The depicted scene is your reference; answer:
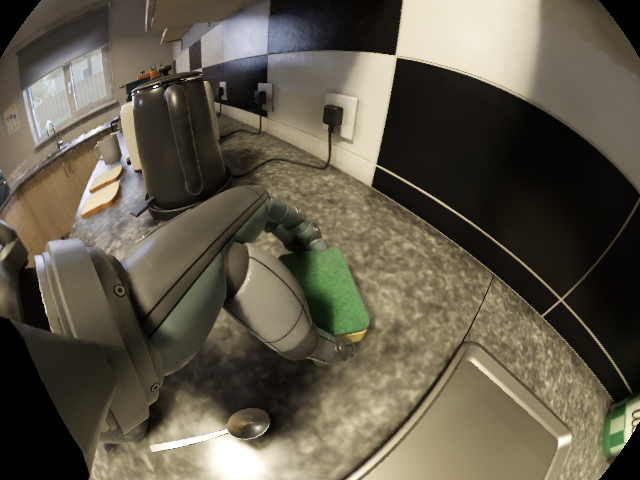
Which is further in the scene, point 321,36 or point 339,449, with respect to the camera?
point 321,36

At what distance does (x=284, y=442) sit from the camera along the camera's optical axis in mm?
129

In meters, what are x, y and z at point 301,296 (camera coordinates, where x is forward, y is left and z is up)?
(0.102, 0.009, -0.027)

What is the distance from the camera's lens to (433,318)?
0.23 m

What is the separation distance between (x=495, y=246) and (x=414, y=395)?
0.24 m

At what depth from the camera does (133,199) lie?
35.0cm

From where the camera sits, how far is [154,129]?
221 mm

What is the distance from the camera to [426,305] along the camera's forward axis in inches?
9.36

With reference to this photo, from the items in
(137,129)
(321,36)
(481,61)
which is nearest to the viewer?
(481,61)

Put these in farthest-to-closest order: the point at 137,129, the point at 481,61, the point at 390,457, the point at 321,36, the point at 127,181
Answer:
the point at 127,181 > the point at 321,36 > the point at 137,129 > the point at 481,61 > the point at 390,457

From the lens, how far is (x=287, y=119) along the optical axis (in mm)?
517

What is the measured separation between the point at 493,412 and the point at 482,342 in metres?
0.09

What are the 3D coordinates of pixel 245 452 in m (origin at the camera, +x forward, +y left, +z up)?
(0.117, 0.062, -0.178)

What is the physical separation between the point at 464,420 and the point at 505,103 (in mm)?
358

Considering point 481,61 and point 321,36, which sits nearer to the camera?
point 481,61

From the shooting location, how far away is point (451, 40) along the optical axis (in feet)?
0.55

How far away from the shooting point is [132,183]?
1.304ft

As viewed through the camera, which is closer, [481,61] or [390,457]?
[390,457]

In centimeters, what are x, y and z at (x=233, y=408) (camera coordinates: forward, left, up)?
(14.6, 7.6, -14.9)

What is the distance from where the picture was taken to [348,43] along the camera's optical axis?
0.28 metres

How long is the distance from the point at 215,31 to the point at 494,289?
4.156ft

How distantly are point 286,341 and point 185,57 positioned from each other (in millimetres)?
1977

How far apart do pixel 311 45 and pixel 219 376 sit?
1.860 feet
